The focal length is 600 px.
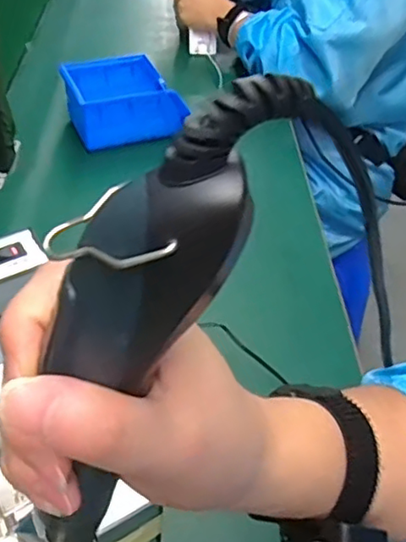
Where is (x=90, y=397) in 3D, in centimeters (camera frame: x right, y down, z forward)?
(-3.3, 3.7, 17.6)

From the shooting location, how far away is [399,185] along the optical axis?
1.031 meters

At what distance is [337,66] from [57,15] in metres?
0.532

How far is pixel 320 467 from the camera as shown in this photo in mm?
254

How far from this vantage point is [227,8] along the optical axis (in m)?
0.882

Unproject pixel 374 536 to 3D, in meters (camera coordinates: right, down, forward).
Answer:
(0.075, 0.116, 0.273)

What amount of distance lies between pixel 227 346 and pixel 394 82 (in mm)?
596

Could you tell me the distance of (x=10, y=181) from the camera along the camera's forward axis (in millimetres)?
661

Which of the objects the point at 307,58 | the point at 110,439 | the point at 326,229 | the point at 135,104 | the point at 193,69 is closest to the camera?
the point at 110,439

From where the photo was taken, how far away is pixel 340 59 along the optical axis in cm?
77.1

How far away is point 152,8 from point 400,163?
22.01 inches

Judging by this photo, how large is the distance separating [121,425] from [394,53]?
80.5cm

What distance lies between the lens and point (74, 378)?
0.180 meters

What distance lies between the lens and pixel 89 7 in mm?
1082

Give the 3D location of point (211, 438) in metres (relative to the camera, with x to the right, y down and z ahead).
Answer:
(0.003, 0.055, 0.203)

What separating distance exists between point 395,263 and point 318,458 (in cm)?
155.6

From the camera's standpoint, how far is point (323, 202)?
0.991 meters

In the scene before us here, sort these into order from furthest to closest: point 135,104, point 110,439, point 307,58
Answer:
point 307,58 → point 135,104 → point 110,439

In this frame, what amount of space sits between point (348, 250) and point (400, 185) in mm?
147

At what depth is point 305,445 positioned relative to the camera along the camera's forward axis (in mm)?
253

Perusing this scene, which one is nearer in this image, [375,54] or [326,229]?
[375,54]

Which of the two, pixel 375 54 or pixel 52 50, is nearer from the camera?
pixel 375 54

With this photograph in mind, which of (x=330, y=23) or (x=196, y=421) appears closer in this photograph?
(x=196, y=421)
